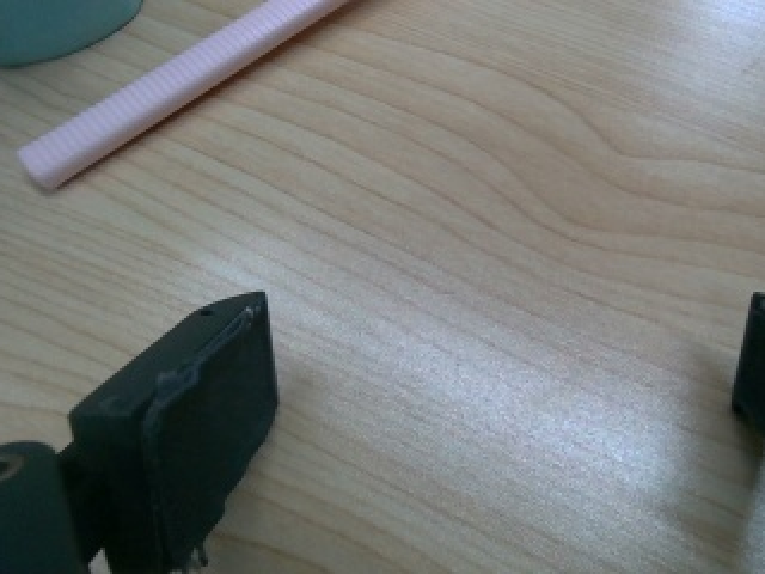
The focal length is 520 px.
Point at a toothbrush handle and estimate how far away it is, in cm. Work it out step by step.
Location: (168, 82)
Opposite edges: (173, 60), (197, 98)
Apparent size = √((197 − 173)² + (98 − 60)²) = 45 px
Actual size ≈ 1.1 cm
Depth = focal length × actual size ÷ apparent size = 520 × 1.1 ÷ 45 = 12.7 cm
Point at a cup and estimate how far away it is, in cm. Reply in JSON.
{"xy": [37, 27], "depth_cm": 13.6}
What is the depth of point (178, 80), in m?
0.132
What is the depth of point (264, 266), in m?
0.114
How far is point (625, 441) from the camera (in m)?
0.097
